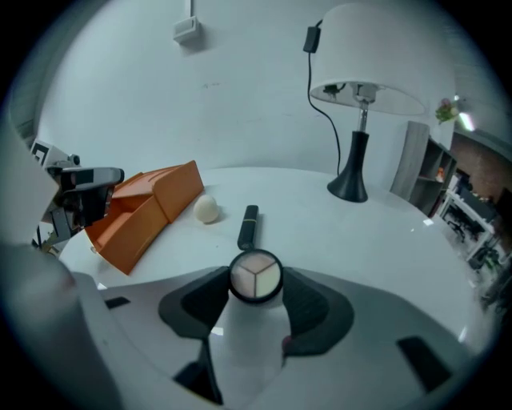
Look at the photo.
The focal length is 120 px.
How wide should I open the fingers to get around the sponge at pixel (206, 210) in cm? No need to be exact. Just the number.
4
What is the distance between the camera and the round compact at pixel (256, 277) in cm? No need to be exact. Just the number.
10
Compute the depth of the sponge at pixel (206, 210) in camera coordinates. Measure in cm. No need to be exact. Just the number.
19
